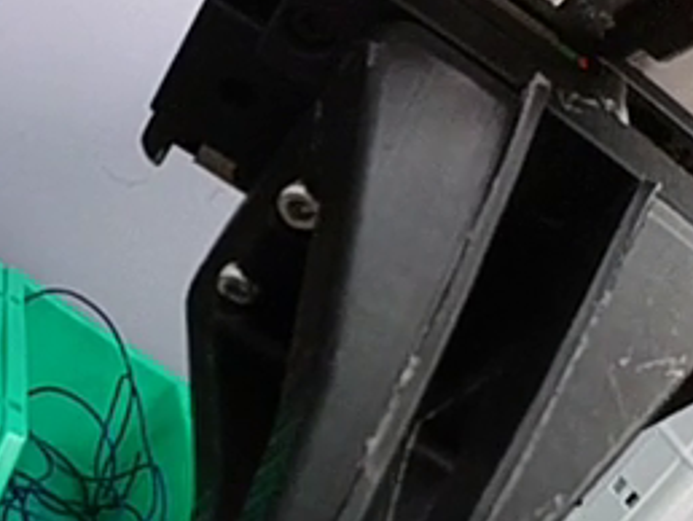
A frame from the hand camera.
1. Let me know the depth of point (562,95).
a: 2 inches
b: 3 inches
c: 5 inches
c
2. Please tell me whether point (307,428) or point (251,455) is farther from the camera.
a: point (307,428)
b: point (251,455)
b
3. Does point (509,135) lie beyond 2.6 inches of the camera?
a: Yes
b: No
a
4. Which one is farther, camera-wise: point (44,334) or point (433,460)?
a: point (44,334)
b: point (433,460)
a
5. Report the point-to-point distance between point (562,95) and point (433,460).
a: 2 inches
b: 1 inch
a
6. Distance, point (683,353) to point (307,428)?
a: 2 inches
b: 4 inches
a
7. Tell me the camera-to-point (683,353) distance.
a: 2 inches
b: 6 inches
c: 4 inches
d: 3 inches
c
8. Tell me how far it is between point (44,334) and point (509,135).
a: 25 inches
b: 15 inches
b
